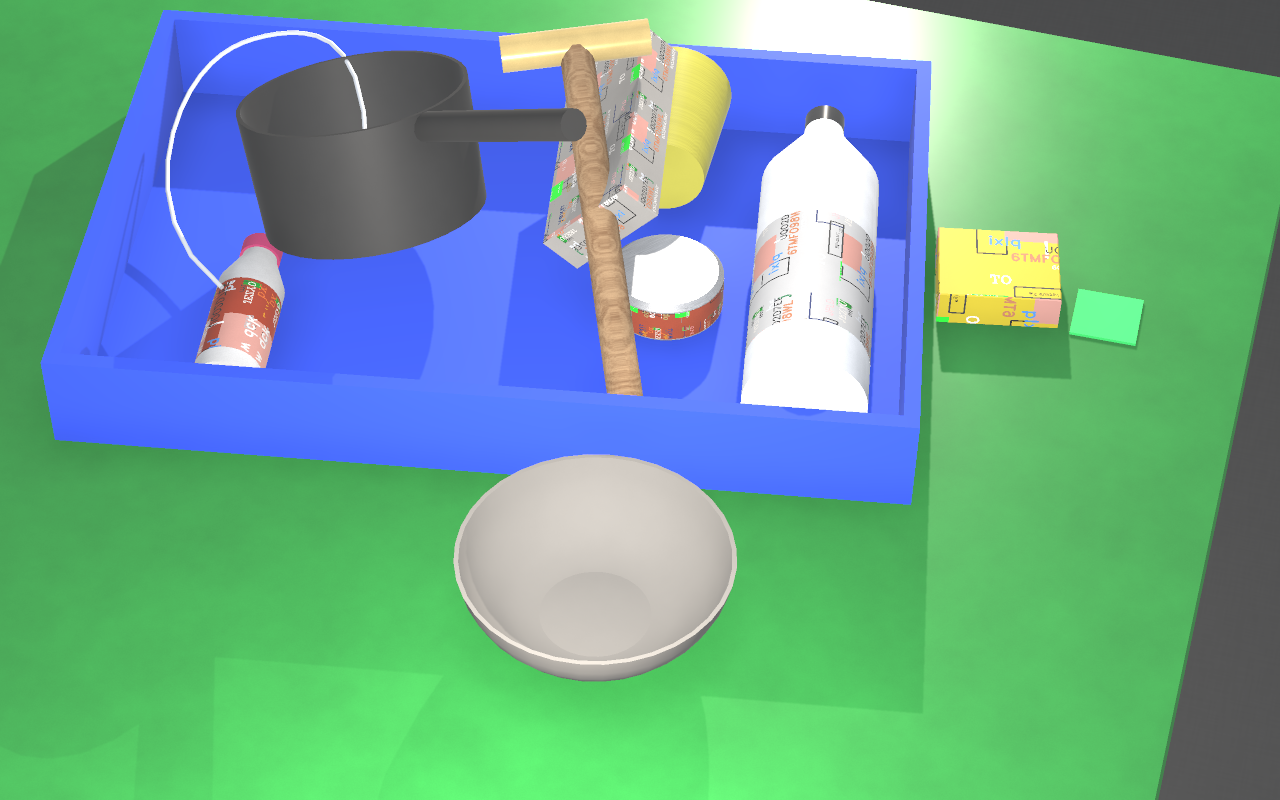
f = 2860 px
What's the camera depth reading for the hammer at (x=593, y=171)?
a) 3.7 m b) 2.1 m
b) 2.1 m
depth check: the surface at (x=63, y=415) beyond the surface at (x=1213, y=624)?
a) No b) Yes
a) No
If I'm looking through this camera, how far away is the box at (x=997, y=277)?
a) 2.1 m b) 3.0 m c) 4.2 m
a) 2.1 m
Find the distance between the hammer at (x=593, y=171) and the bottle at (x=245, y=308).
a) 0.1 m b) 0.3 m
b) 0.3 m
